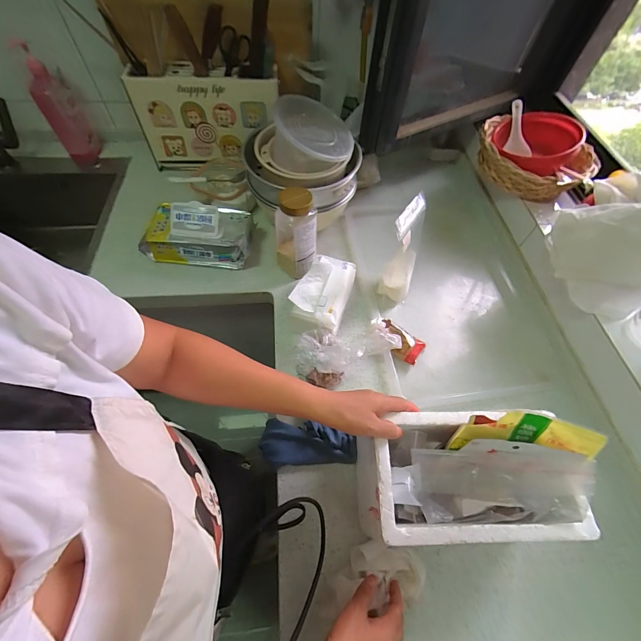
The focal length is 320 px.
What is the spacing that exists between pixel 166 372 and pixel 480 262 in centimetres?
78.0

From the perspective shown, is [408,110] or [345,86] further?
[345,86]

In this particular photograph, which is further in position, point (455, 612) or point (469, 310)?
point (469, 310)

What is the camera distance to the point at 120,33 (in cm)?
67.9

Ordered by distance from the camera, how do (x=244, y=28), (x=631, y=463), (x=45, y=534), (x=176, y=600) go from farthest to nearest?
(x=244, y=28), (x=631, y=463), (x=176, y=600), (x=45, y=534)

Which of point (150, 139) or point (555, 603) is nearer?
point (555, 603)

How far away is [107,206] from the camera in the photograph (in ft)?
2.879

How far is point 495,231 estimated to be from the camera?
0.810 metres

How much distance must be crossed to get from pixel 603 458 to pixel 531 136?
0.710 metres

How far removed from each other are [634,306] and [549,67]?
704 mm

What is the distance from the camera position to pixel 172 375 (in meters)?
0.348

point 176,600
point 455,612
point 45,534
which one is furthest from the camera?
point 455,612

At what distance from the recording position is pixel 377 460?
0.393 meters

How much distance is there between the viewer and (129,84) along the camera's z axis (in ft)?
2.314

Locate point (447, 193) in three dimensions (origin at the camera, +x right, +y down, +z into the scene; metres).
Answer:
(0.367, -0.365, 0.912)

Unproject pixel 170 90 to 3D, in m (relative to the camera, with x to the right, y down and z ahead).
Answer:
(-0.337, -0.517, 0.711)

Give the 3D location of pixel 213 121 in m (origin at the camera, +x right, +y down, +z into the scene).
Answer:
(-0.266, -0.492, 0.784)

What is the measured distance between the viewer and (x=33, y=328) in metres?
0.182

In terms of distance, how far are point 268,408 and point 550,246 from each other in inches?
24.08

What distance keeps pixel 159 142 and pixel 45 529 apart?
92.0 cm

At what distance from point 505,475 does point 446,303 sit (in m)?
0.407

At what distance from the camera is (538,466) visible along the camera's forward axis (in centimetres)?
38.1

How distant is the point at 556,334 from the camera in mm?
696
